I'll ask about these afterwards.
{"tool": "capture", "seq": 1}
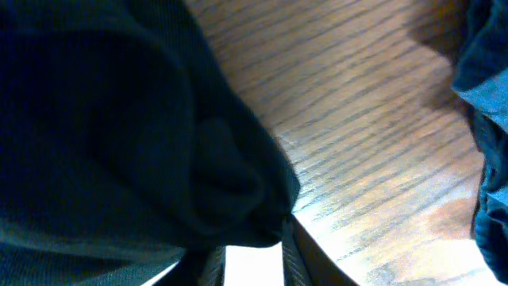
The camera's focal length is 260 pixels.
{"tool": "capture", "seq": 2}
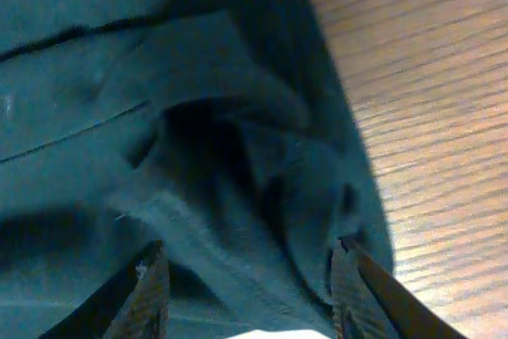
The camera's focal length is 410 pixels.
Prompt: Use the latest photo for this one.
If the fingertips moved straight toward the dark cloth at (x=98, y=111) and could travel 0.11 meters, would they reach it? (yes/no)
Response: yes

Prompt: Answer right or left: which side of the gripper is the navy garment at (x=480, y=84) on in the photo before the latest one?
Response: right

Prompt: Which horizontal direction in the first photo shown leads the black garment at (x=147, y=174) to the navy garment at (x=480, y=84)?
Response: right

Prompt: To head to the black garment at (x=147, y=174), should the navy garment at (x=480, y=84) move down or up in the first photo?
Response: down

